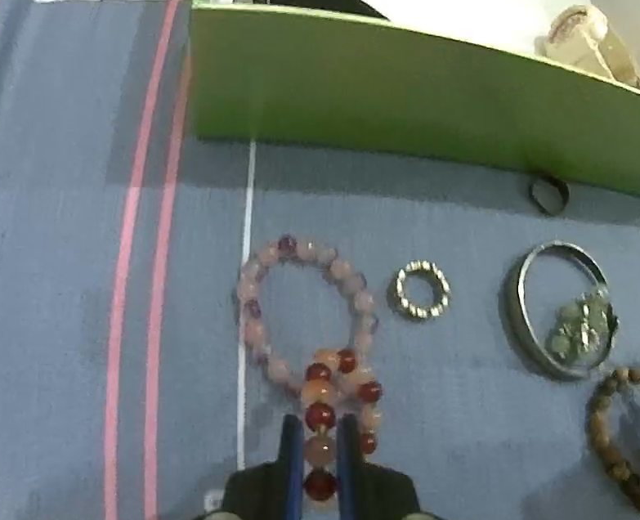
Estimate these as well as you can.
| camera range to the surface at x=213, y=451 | 159 mm |
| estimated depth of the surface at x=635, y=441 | 190 mm |
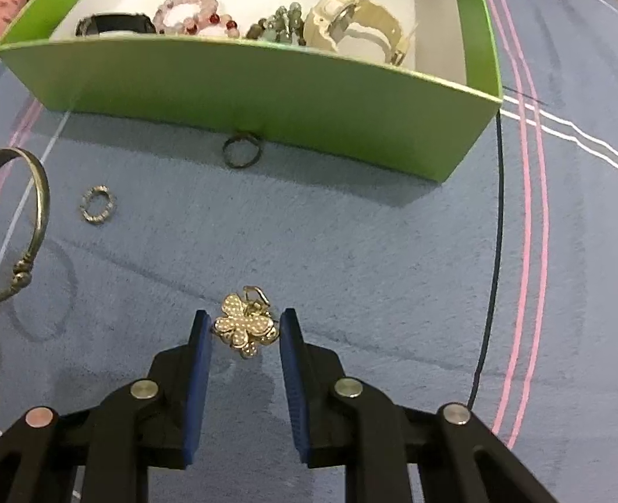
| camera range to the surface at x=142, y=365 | 158 mm |
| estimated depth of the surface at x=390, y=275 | 175 mm |
